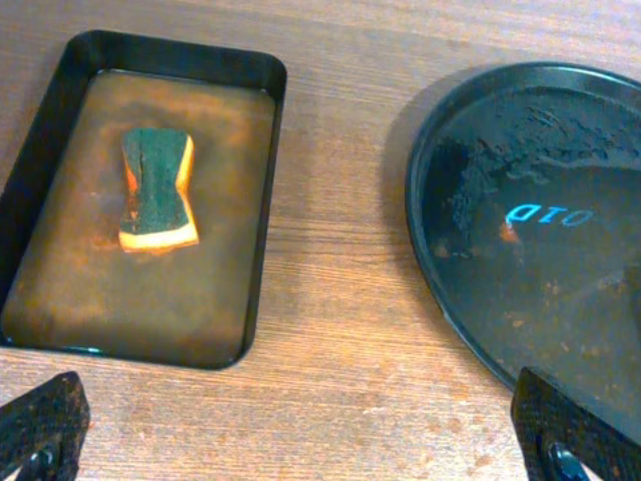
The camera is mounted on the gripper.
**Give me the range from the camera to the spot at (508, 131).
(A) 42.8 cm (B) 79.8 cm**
(A) 42.8 cm

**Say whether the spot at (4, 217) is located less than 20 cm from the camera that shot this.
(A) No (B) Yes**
(A) No

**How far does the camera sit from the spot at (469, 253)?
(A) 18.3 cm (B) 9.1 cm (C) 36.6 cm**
(C) 36.6 cm

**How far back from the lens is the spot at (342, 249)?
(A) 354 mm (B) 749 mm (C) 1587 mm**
(A) 354 mm

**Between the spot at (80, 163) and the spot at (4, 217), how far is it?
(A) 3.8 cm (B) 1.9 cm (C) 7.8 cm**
(C) 7.8 cm

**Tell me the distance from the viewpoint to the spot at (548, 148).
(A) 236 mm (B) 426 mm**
(B) 426 mm

